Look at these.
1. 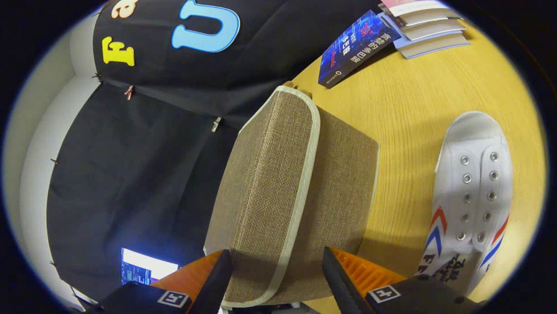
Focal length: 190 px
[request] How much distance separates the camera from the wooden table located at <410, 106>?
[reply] roughly 225 millimetres
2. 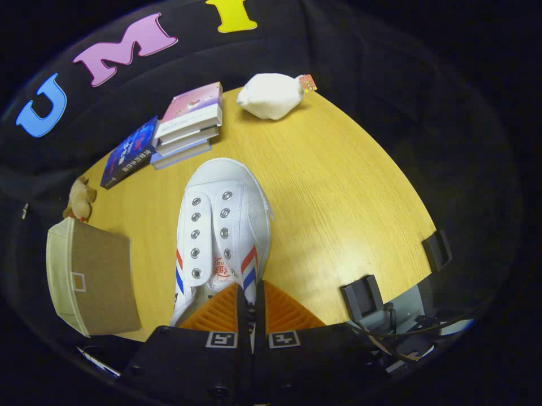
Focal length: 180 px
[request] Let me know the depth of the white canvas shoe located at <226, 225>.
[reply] roughly 142 millimetres
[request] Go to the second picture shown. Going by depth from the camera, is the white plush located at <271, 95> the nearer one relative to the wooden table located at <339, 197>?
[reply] no
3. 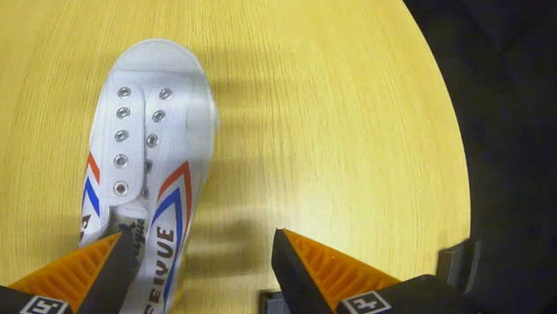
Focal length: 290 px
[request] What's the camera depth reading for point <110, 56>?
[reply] roughly 216 millimetres
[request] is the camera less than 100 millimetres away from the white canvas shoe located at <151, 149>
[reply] no
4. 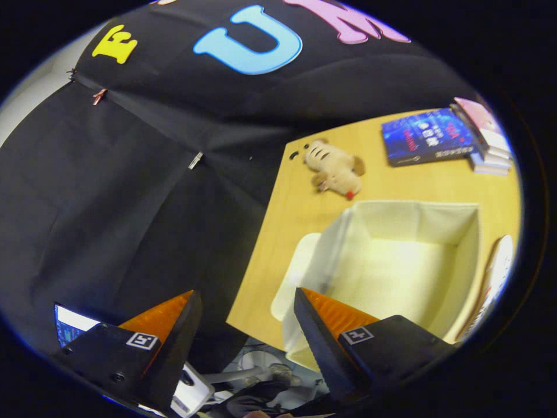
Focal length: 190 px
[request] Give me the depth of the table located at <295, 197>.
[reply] roughly 615 millimetres
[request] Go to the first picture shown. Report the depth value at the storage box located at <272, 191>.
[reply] roughly 161 millimetres
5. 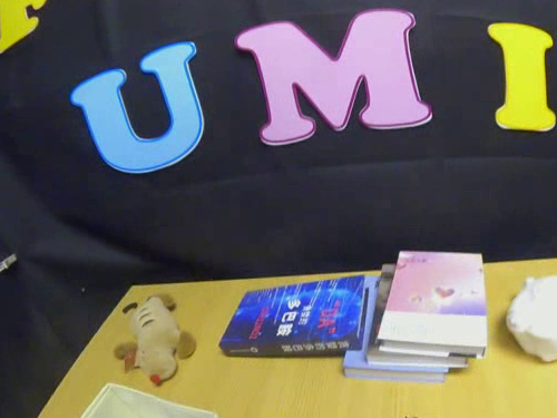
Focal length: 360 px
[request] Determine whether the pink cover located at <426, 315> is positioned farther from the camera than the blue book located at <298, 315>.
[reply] no
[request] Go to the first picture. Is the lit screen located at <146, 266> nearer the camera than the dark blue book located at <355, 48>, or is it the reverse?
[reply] the dark blue book
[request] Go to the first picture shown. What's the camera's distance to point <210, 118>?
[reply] roughly 1135 millimetres
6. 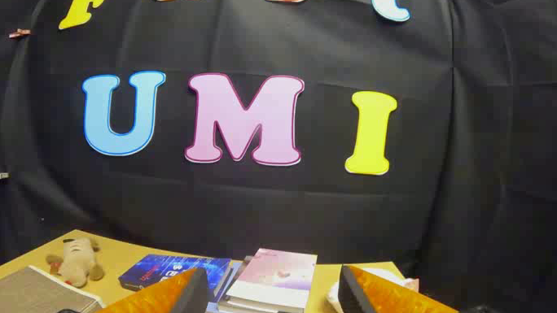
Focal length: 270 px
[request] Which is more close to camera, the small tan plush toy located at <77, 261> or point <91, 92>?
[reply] the small tan plush toy located at <77, 261>
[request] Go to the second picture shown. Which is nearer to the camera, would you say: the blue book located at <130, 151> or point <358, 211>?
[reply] point <358, 211>
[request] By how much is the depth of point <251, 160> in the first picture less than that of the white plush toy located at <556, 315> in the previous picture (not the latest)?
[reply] 224 millimetres
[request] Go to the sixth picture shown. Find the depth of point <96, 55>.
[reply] roughly 785 millimetres
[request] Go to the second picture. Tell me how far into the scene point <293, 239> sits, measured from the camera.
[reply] roughly 286 millimetres
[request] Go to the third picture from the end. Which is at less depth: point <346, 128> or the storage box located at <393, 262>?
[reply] the storage box located at <393, 262>
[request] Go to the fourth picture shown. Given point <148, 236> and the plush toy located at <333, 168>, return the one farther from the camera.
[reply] point <148, 236>
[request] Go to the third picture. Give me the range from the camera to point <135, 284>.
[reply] roughly 142 millimetres
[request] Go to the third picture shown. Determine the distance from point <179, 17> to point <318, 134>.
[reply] roughly 190 millimetres
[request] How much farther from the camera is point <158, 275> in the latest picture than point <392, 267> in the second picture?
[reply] 311 millimetres
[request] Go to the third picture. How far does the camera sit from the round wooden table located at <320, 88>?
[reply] roughly 241 millimetres
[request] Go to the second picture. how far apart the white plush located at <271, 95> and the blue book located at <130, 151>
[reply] roughly 426 millimetres
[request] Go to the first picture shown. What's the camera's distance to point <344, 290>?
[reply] roughly 74 millimetres
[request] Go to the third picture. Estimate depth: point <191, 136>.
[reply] roughly 179 millimetres
